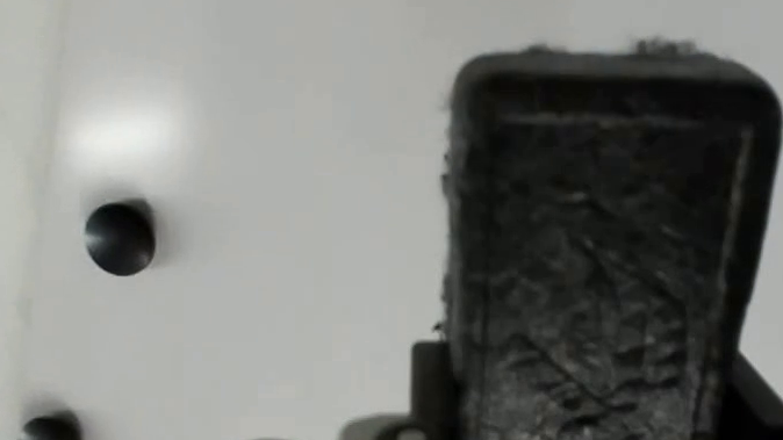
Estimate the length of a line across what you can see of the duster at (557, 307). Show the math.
Real size ≈ 4.8 cm
Edge pixels: (444, 296), (741, 325)
Size in the image = √((741 − 444)² + (325 − 296)²) = 298 px
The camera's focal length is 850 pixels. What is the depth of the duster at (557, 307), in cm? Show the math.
Distance = focal length × real size / size in the image = 850 × 4.8 / 298 = 13.7 cm
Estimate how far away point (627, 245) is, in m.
0.13
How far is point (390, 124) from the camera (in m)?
0.33
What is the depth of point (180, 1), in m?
0.33
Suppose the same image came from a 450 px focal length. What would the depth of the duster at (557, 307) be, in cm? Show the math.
Distance = focal length × real size / size in the image = 450 × 4.8 / 298 = 7.2 cm
